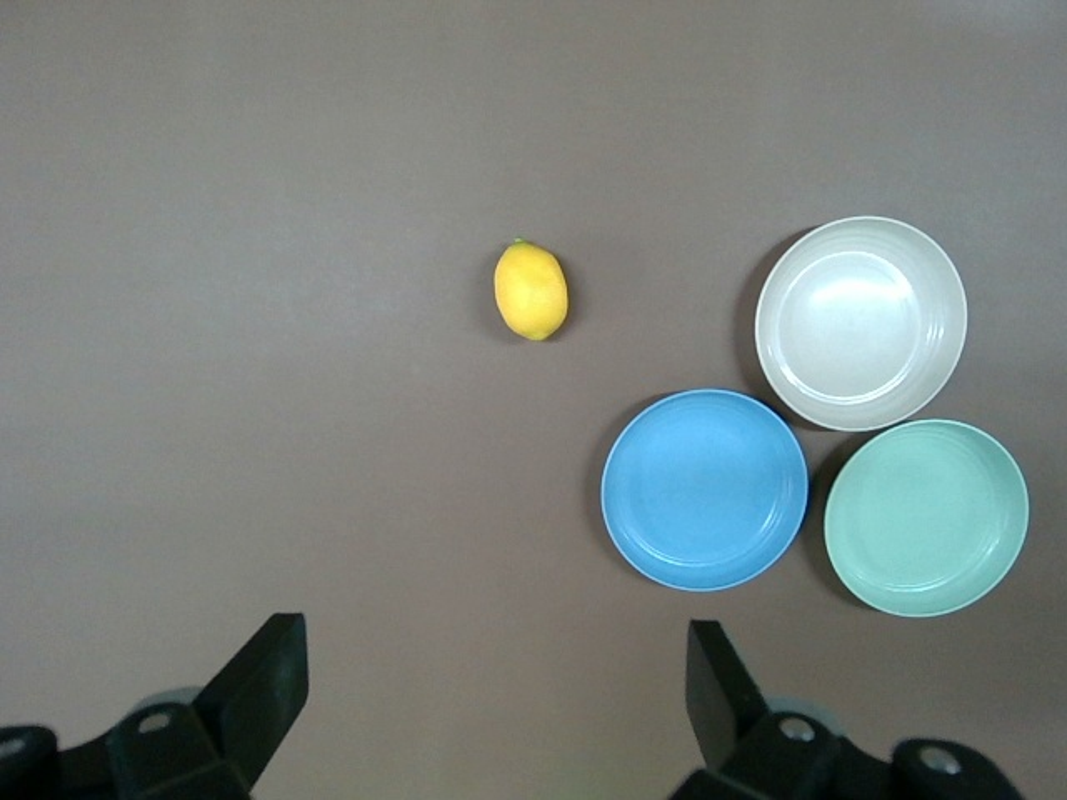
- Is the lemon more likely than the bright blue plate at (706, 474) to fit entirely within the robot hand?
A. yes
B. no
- A
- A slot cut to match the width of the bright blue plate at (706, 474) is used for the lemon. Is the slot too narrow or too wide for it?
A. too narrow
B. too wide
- B
